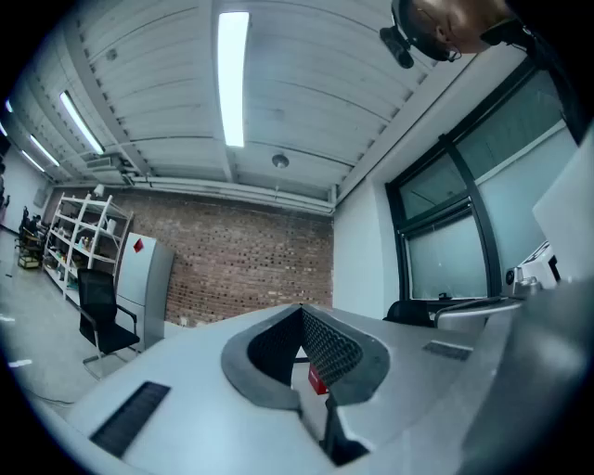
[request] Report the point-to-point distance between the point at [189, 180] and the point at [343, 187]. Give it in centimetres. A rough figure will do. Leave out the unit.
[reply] 240
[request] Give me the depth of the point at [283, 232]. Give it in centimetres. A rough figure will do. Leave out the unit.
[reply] 231
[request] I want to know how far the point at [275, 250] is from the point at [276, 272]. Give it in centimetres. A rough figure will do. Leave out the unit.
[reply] 34
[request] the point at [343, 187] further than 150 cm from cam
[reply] yes
